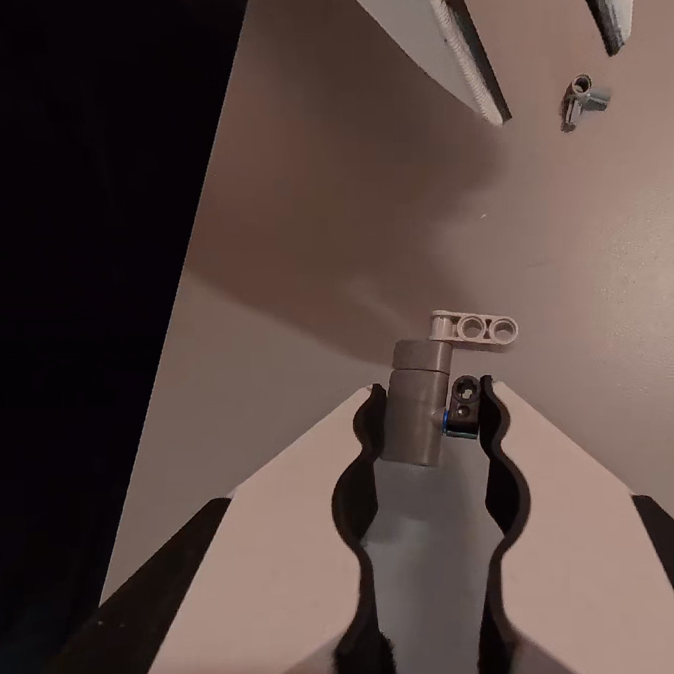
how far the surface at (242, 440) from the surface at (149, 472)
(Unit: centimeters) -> They're about 3.8 centimeters apart.
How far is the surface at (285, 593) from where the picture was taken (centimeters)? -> Looks like 7.2 centimeters.
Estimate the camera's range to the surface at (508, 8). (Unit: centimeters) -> 22.3 centimeters, roughly.
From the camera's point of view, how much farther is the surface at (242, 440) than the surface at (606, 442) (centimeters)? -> 4.0 centimeters farther.
